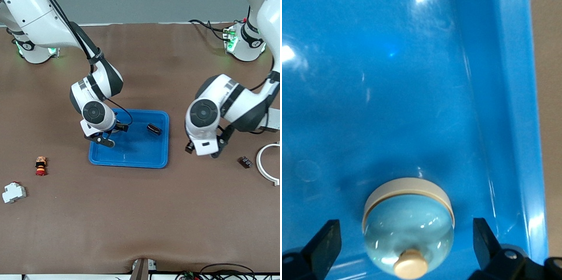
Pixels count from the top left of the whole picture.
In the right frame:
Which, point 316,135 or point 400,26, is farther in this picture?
point 316,135

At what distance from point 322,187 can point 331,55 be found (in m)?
0.086

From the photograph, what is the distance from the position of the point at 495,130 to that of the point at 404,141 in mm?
56

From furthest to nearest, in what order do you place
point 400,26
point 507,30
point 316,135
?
point 316,135, point 400,26, point 507,30

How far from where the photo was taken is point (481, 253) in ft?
0.422

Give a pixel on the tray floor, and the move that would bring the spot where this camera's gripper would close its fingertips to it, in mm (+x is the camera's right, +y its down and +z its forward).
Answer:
(380, 87), offset (-13, -91, -33)

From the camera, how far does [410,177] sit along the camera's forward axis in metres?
0.156

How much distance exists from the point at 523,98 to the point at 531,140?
2.4 centimetres

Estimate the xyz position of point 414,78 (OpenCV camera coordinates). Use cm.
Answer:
(-0.4, -3.5, 12.9)

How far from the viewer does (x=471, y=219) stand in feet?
0.568

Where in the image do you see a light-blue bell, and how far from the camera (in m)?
[408,230], 0.131 m

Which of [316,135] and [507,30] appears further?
[316,135]

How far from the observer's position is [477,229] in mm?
136

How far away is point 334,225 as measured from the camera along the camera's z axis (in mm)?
139

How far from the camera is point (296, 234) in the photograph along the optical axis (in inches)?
6.63

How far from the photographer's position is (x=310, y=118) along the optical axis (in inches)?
5.29

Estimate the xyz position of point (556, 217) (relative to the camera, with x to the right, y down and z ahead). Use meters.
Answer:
(0.110, 0.063, 0.183)

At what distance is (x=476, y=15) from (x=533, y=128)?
0.062 m

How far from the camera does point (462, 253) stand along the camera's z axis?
0.181 metres
